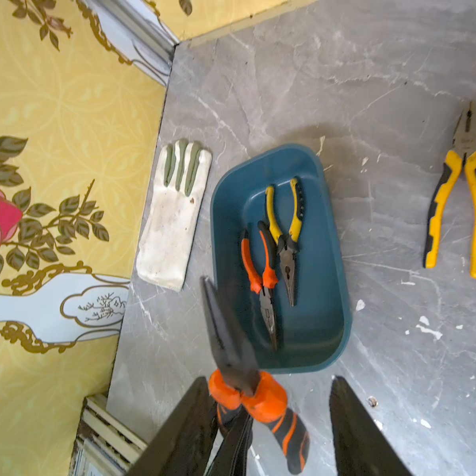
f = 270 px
### Determine whether the pliers at (466, 156) is within 0.44m of the end-effector fingertips.
1. No
2. Yes
2.

### How far left/right must the TCP travel to sit in line with the orange-and-black plier at (262, 286) (m)?
0.004m left

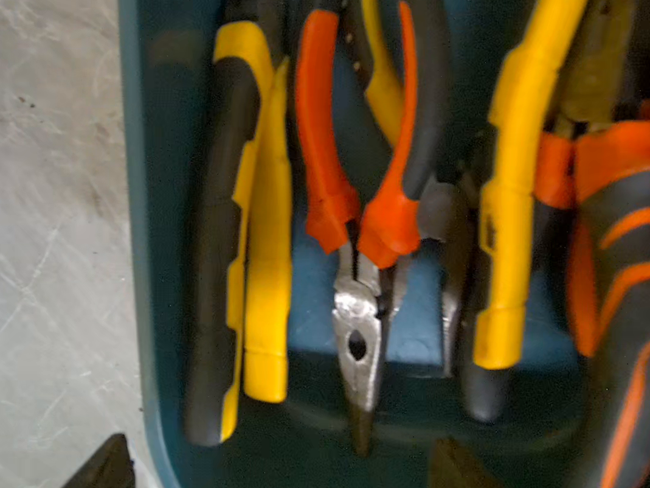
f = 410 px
### Determine whether the orange-handled pliers at (374, 255) is within 0.04m of the end-effector fingertips.
1. Yes
2. No
2.

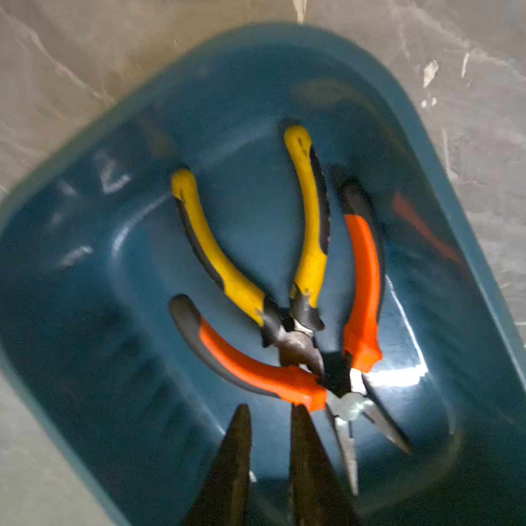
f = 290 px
### Determine whether the orange-and-black pliers at (295, 384) is within 0.1m of the end-effector fingertips.
1. No
2. Yes
2.

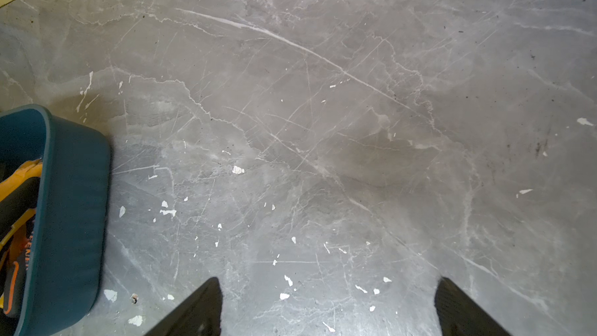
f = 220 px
### Determine whether the teal storage box at (81, 214) is within 0.2m of the end-effector fingertips.
1. Yes
2. No
2.

